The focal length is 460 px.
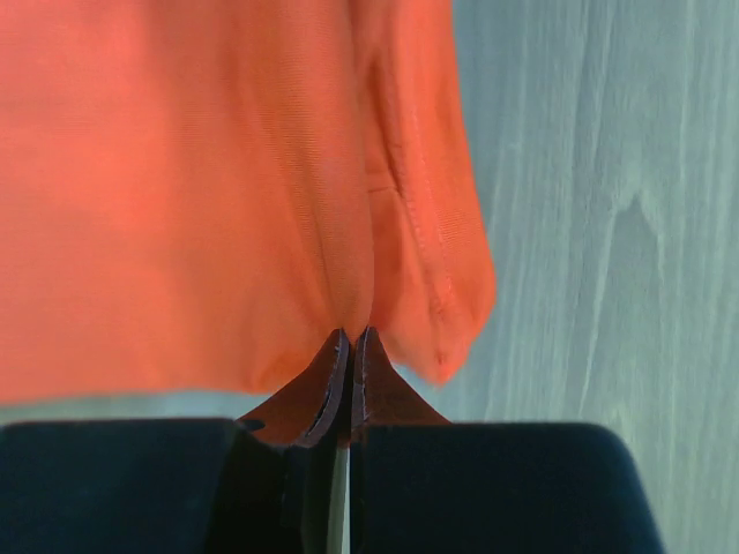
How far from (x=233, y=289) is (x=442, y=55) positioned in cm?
12.6

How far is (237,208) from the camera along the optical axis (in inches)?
7.09

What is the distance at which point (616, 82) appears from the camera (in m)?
0.195

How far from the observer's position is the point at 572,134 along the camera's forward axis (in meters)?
0.197

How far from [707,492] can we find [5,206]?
0.352m

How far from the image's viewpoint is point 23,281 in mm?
169

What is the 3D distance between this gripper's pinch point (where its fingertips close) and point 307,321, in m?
0.039

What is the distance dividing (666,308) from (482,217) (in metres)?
0.105

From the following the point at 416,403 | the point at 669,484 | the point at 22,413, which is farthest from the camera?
the point at 669,484

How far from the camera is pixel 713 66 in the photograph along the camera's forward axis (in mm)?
199

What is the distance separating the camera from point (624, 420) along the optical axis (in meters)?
0.228

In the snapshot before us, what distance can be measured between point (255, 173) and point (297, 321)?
2.37 inches

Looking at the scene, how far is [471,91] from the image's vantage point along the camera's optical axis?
0.188 meters

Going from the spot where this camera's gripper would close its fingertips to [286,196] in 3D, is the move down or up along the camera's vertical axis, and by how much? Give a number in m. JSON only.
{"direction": "up", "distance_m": 0.051}

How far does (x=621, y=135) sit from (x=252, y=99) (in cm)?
15.8

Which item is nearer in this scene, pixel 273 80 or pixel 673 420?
pixel 273 80

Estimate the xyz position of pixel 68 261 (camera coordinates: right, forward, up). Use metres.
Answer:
(-0.115, 0.172, 0.007)

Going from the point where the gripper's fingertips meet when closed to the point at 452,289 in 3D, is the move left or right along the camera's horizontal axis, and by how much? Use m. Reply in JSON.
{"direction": "right", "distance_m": 0.039}

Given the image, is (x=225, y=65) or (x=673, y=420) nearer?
(x=225, y=65)

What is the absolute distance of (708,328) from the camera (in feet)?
0.735

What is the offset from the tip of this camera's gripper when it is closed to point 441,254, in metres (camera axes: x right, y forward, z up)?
(0.034, 0.042, 0.030)

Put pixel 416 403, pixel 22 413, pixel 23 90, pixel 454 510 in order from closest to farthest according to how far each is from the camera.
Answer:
pixel 454 510 → pixel 416 403 → pixel 23 90 → pixel 22 413

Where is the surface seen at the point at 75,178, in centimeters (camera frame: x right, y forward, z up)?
(-11.0, 16.9, 3.8)

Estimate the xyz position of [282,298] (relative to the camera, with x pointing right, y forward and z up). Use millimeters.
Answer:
(-36, 184, -7)

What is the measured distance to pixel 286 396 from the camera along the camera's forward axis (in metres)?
0.090

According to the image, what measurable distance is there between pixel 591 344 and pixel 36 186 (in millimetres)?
243

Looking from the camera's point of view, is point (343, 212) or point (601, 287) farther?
point (601, 287)
